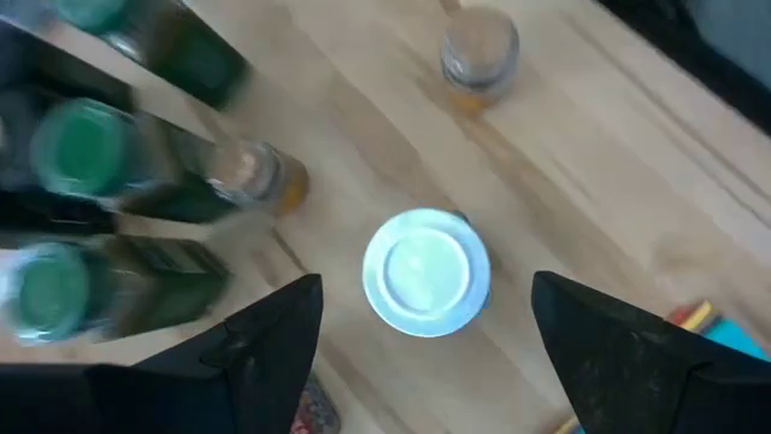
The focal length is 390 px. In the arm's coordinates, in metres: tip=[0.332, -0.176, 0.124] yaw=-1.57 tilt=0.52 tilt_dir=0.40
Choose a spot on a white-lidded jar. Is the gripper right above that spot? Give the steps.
White-lidded jar: pixel (424, 270)
Spot straight below the gripper: (441, 283)
Offset right in the picture ≈ -0.007 m
Offset up in the picture ≈ 0.005 m
Picture right, in the arm's axes = (cos(yaw), sin(yaw)) = (cos(-1.57), sin(-1.57)) = (0.001, -1.000)
Picture up, in the arm's axes = (-sin(yaw), cos(yaw)) = (1.000, 0.001)
Move = offset right * picture right + offset up * picture up = -0.007 * (0.001, -1.000) + 0.005 * (1.000, 0.001) = (0.005, 0.007) m
Goal = tip + move = (0.332, -0.176) + (0.005, 0.007) = (0.337, -0.169) m
Distance to move = sqrt(0.005^2 + 0.007^2) = 0.009 m
Lined up (within 0.02 m)? 0.009 < 0.02, so yes
